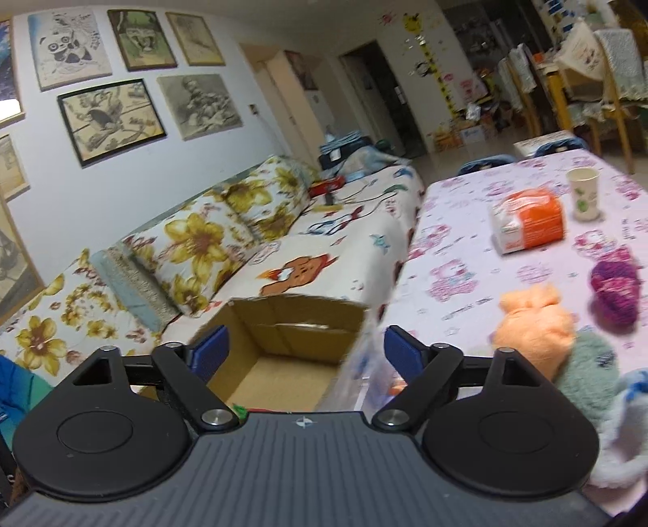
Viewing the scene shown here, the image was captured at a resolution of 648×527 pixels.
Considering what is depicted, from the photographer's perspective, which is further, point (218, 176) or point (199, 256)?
point (218, 176)

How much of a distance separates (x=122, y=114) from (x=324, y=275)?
122.5 centimetres

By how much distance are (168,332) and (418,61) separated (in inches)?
149.06

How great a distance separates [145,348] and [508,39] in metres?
4.53

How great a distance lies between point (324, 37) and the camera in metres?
3.11

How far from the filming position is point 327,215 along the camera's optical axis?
4.443 ft

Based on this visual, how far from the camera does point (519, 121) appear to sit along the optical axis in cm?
264.3

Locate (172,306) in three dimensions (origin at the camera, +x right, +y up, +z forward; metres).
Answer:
(-0.498, -0.184, 1.039)

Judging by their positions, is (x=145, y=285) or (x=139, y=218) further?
(x=139, y=218)

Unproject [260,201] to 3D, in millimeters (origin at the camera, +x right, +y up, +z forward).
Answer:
(-216, 263, 1401)

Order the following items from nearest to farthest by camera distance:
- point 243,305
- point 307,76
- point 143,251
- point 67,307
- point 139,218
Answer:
point 243,305 < point 67,307 < point 143,251 < point 139,218 < point 307,76

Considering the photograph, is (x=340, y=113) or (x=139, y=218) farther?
(x=340, y=113)

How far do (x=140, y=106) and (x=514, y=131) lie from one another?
3580mm

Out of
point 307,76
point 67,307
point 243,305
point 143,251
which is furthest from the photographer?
point 307,76

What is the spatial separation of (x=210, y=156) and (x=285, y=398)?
4.953ft

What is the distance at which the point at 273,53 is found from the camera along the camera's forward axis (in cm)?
233.9

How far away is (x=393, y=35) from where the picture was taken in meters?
2.88

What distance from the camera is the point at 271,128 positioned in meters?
2.02

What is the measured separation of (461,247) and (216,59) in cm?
200.4

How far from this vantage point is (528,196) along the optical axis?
1.131 ft

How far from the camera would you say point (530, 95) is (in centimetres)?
142.9

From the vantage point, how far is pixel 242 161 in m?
1.75

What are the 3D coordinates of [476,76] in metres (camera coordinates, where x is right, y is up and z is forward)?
(1.997, 2.121, 2.657)
